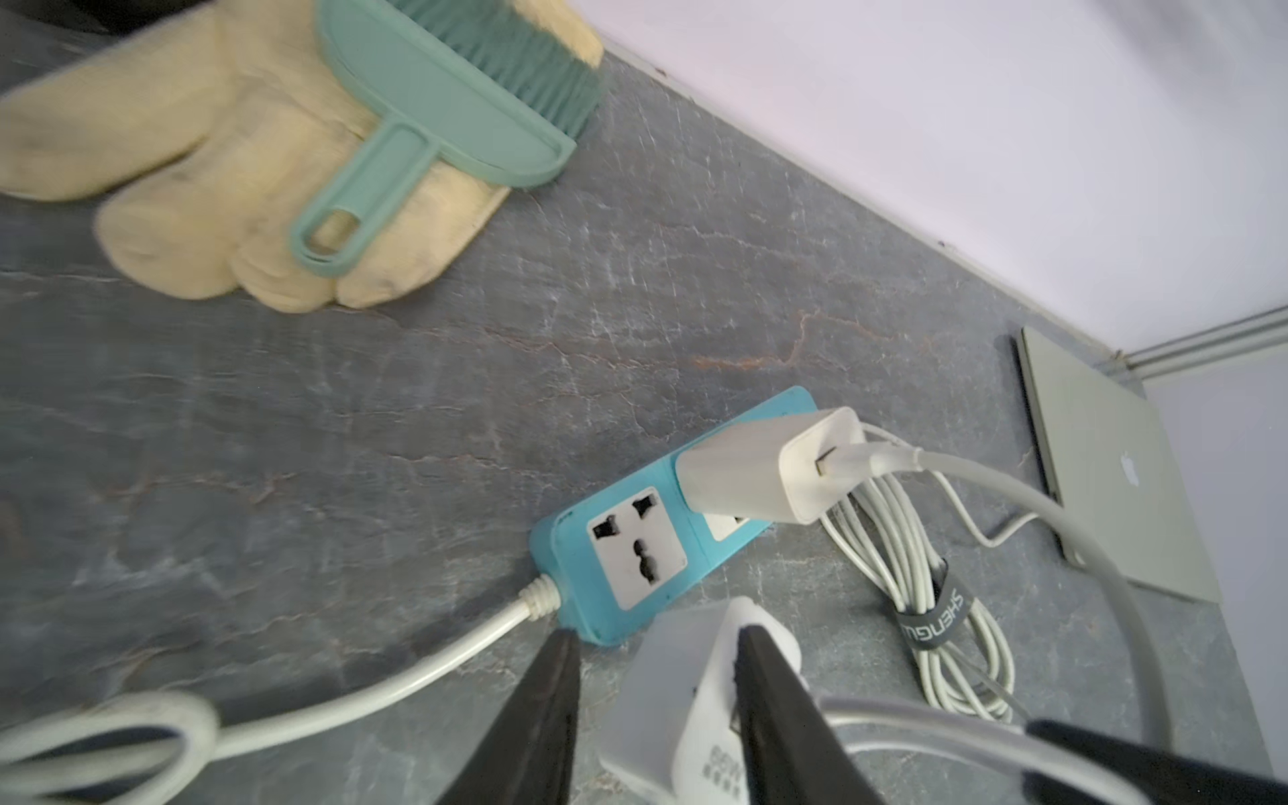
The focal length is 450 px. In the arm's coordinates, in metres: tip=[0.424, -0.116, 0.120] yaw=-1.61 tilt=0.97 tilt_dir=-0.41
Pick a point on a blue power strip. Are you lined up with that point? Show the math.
Blue power strip: pixel (571, 557)
Spot straight below the gripper: (526, 630)
Gap right in the picture: about 0.006 m
Gap up in the picture: about 0.023 m
Picture right, in the arm's axes = (cos(yaw), sin(yaw)) = (cos(-1.61), sin(-1.61)) = (-0.039, -0.999)
Picture up, in the arm's axes = (-sin(yaw), cos(yaw)) = (0.999, -0.039)
Move = gap right * picture right + gap up * picture up = 0.006 * (-0.039, -0.999) + 0.023 * (0.999, -0.039) = (0.023, -0.007) m
Target = tip + move = (0.424, -0.116) + (0.023, -0.007) = (0.447, -0.123) m
Distance to move = sqrt(0.023^2 + (-0.007)^2) = 0.024 m
Lined up (within 0.02 m)? 0.024 >= 0.02, so no
